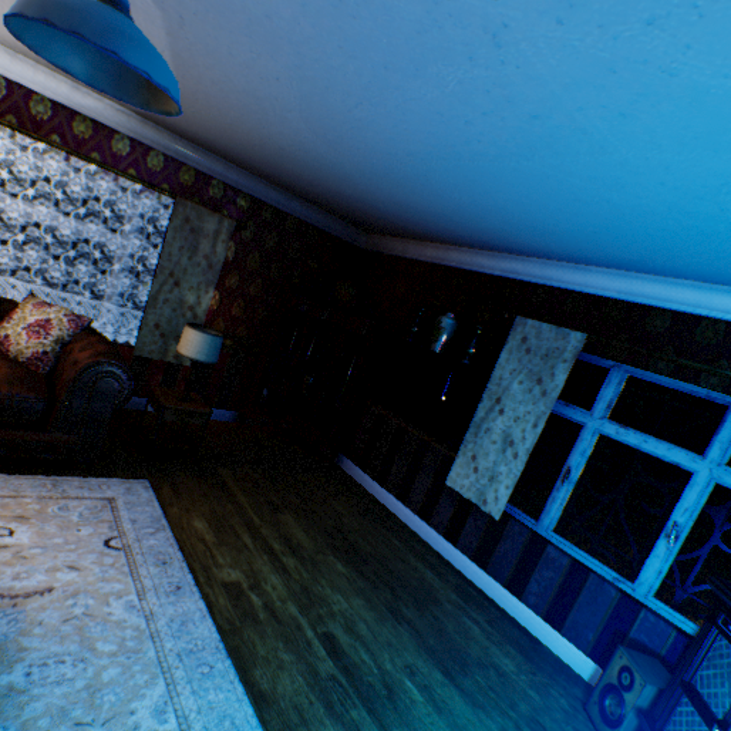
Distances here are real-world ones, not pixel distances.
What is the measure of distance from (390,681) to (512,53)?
3.37m

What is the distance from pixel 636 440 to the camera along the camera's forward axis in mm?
3905

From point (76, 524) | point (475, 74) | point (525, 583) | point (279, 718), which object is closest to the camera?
point (475, 74)

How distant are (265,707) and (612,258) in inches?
156

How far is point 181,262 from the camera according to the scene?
530 cm

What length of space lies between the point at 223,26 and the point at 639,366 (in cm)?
377

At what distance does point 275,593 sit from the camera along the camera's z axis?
3226 millimetres

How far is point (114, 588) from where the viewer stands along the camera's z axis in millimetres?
2644

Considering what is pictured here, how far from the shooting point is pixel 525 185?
2.97 meters

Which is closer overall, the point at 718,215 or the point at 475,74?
the point at 475,74

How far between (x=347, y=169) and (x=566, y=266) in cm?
221

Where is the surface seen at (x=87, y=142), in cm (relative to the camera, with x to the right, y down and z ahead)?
(-281, -223, 452)

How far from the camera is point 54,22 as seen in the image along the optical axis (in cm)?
116

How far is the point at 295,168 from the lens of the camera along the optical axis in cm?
453

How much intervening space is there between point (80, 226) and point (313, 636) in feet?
15.1

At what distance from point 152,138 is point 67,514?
3.87 metres

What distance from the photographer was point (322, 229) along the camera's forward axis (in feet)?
21.0

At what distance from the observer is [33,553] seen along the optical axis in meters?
2.65

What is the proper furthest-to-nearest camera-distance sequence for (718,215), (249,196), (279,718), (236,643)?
(249,196) > (236,643) > (718,215) > (279,718)

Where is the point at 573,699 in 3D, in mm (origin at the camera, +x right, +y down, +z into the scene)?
(1544, 2499, 3386)

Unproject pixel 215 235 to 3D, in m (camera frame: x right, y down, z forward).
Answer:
(-1.82, -1.55, 5.44)

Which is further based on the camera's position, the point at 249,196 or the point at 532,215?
the point at 249,196

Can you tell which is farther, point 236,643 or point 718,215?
point 236,643
